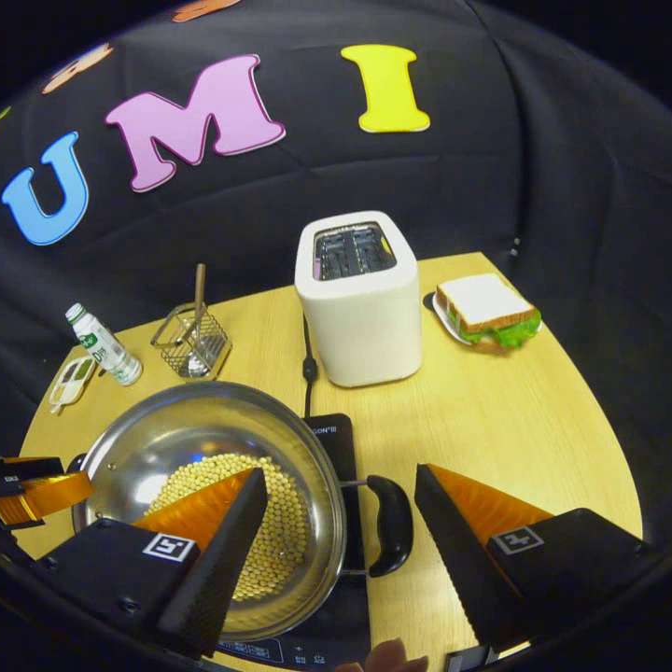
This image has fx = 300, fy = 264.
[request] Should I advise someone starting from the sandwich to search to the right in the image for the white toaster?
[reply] No
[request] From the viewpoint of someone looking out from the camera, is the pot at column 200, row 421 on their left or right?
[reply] Left
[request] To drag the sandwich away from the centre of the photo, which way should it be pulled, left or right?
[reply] Right
